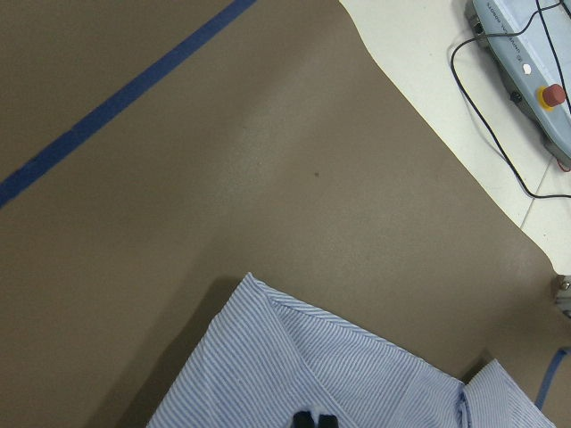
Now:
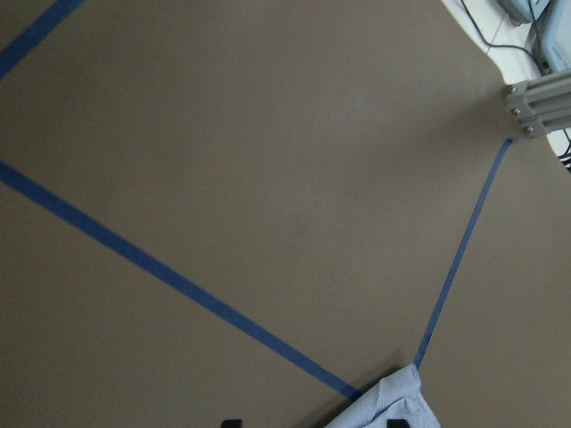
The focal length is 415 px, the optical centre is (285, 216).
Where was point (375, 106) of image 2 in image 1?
out of view
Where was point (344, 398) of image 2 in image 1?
out of view
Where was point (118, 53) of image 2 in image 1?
out of view
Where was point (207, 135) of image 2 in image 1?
out of view
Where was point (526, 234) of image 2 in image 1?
out of view
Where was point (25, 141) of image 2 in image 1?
out of view
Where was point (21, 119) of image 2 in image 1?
out of view
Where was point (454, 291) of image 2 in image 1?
out of view
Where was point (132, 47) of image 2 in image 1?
out of view
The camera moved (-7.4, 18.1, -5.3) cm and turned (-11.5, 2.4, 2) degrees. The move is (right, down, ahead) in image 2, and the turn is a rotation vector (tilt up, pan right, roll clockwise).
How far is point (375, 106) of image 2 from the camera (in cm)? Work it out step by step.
In image 1: out of view, so can't triangulate
Depth by eye ≈ 32.9 cm
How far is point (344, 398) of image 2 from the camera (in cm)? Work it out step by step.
In image 1: out of view, so can't triangulate
Depth by eye ≈ 30.5 cm
